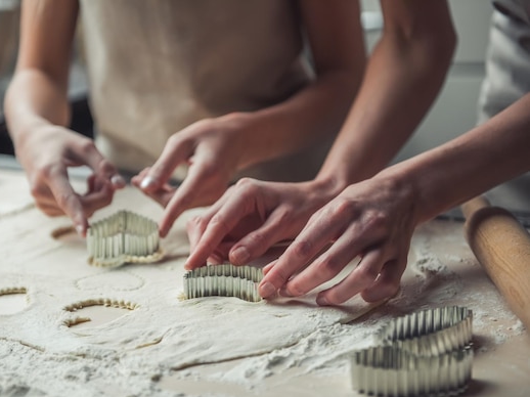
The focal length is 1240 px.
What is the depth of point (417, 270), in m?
0.840
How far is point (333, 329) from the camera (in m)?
0.753
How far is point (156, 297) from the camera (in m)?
0.814
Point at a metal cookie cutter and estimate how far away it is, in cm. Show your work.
Location: (418, 356)
Endpoints: (352, 383), (471, 336)
Span in the image = √((471 - 352)² + (383 - 336)²) = 128 px
True span ≈ 7.0 cm
Distance = focal length × true span / span in the image = 1240 × 7.0 / 128 = 67.8 cm
